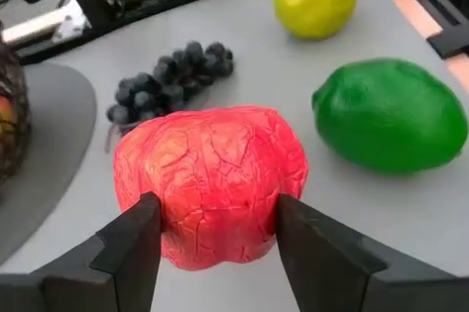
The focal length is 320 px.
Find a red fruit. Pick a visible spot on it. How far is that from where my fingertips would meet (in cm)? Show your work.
Where the fingertips would meet: at (217, 213), depth ≈ 11.0 cm
Red fruit: at (210, 196), depth ≈ 9.8 cm
Ahead = object depth - fingertip depth = 9.8 - 11.0 = -1.2 cm
Right of the fingertips ≈ -0.3 cm
Down from the fingertips ≈ -0.7 cm
Distance = sqrt(ahead^2 + right^2 + down^2) = sqrt((-1.2)^2 + (-0.3)^2 + (-0.7)^2) = 1.4 cm
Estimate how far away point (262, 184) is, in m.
0.101
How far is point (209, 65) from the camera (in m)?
0.298
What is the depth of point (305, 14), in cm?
28.7
